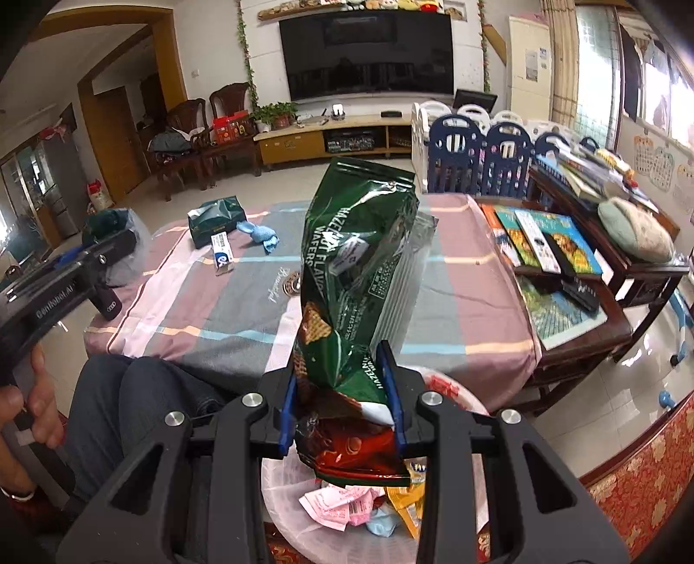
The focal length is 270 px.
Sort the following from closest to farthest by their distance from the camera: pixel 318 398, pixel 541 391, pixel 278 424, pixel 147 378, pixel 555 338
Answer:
pixel 278 424 < pixel 318 398 < pixel 147 378 < pixel 555 338 < pixel 541 391

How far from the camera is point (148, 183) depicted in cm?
335.5

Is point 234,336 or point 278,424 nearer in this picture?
point 278,424

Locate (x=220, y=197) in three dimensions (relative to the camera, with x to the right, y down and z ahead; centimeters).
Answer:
(-113.1, -77.5, 218.5)

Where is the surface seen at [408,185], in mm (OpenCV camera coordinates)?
(25, -37, 97)

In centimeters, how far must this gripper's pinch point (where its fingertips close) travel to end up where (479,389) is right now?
31.2

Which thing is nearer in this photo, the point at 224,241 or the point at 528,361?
the point at 528,361

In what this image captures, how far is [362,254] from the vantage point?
0.090 m

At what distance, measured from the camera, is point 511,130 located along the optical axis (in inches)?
49.52

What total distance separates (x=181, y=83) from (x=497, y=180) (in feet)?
11.010

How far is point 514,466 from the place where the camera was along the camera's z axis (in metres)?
0.043

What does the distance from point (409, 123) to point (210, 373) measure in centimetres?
240.2

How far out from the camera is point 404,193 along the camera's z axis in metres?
0.096

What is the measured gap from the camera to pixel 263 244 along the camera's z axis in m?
0.599

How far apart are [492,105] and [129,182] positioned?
5383 millimetres

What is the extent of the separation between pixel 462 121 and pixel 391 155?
1134mm

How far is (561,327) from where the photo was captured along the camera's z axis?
13.59 inches

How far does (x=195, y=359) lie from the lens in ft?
1.219

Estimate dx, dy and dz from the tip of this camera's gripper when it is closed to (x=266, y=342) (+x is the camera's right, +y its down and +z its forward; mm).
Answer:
(-121, 59, 264)

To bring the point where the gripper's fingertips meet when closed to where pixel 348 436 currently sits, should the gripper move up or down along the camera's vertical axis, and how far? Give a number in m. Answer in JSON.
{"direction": "down", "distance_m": 0.022}

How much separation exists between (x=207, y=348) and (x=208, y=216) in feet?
1.245

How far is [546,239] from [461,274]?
0.768ft

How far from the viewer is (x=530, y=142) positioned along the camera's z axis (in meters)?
1.242

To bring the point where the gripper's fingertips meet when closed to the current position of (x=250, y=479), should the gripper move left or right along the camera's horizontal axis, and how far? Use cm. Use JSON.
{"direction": "left", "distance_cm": 2.3}

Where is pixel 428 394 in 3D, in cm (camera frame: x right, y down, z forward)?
(2.7, 3.5, 7.5)

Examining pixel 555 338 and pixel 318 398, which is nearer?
pixel 318 398

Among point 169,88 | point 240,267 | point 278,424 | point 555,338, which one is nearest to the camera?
point 278,424
